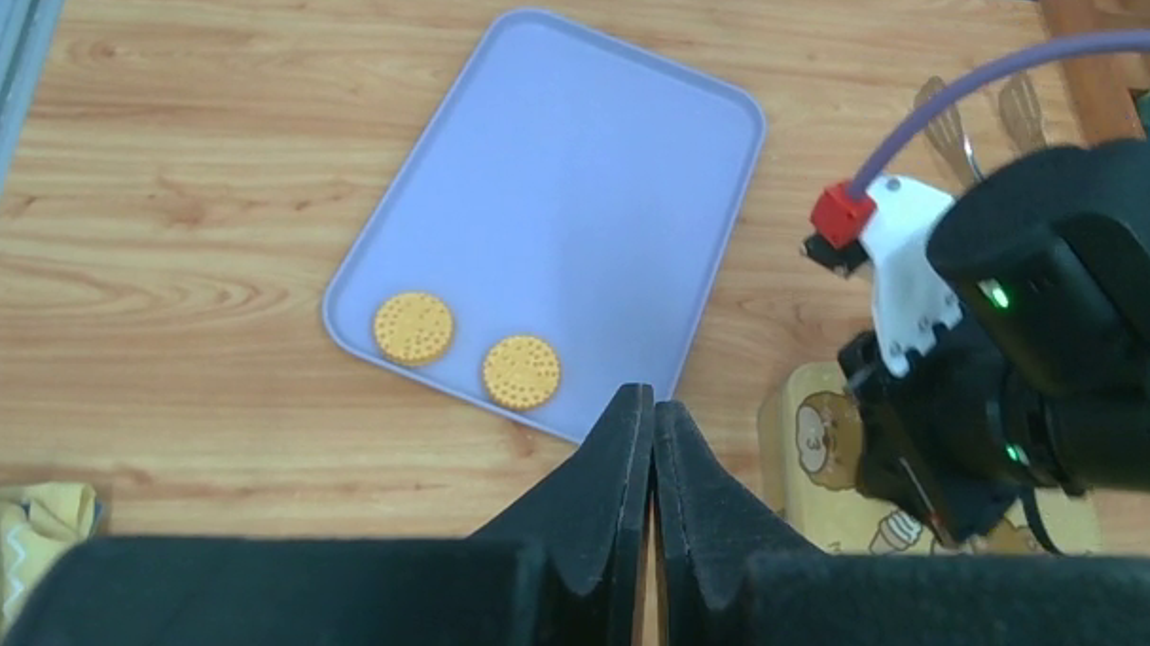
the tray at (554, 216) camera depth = 56 cm
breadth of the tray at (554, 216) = 22 cm
